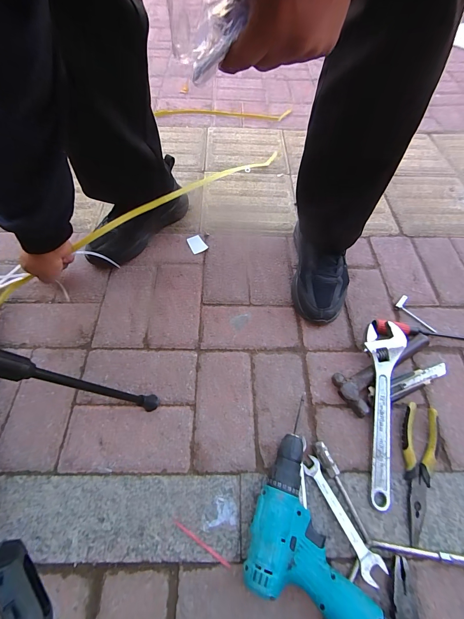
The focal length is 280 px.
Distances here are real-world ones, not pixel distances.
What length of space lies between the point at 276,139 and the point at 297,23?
0.758m

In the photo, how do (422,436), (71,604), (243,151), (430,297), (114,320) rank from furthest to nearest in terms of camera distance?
(243,151) > (430,297) > (114,320) > (422,436) > (71,604)

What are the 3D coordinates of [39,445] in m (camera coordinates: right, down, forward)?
(-0.294, 0.207, 0.430)

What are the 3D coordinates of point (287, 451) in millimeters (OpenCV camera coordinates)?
(80, 206, 409)

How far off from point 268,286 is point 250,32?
1.368ft

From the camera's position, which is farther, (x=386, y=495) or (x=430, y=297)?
(x=430, y=297)

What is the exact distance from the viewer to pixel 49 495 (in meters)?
0.402

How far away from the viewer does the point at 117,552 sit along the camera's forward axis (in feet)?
1.219

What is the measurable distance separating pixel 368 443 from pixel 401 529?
0.109 m

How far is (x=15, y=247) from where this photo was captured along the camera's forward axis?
0.642 meters

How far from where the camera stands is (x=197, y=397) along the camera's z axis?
18.95 inches

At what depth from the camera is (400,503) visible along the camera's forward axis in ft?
1.324

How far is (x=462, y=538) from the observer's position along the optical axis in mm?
382

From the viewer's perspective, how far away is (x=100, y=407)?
1.516ft

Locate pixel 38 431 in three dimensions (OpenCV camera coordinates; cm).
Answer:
(-30.1, 19.0, 43.9)

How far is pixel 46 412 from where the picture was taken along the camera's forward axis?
1.490 ft

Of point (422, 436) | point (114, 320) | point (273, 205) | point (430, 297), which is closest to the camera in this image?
point (422, 436)

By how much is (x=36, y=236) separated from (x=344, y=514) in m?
0.588

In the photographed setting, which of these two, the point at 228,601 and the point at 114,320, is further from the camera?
the point at 114,320

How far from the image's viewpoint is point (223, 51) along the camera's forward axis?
0.255m

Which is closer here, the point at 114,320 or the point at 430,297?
the point at 114,320

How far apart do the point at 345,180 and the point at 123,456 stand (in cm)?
56.4

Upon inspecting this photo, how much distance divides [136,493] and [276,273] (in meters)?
0.471
